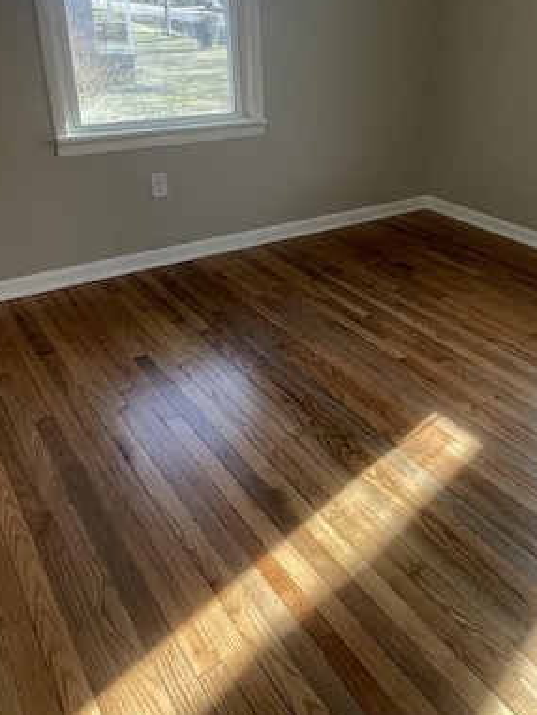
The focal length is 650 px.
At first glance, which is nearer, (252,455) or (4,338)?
(252,455)

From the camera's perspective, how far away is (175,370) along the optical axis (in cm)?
261

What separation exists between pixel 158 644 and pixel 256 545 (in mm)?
333

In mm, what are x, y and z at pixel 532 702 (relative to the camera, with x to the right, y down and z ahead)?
(550, 693, 1360)

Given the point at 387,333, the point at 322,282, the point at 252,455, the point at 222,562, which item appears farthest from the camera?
the point at 322,282

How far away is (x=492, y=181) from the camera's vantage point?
373cm

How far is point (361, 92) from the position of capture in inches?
146

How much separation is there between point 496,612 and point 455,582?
4.8 inches

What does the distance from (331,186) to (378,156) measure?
15.6 inches

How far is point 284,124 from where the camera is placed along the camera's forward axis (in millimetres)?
3555

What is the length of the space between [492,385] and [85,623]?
151 cm

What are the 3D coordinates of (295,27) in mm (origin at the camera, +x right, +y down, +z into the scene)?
(155, -1813, 3338)

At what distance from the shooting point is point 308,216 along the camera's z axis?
389cm

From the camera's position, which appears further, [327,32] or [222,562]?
[327,32]

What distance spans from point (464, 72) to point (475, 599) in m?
3.21

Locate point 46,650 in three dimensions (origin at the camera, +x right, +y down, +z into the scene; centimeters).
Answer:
(-45, 61, 161)

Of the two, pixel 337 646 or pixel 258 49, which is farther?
pixel 258 49

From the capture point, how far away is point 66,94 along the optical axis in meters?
3.00

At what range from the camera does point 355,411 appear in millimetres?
2287

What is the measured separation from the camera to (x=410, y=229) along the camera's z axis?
395 centimetres

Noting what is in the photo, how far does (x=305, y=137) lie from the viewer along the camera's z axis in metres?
3.65

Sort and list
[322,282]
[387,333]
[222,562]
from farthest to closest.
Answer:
[322,282] → [387,333] → [222,562]

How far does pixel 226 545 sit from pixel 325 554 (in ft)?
0.86
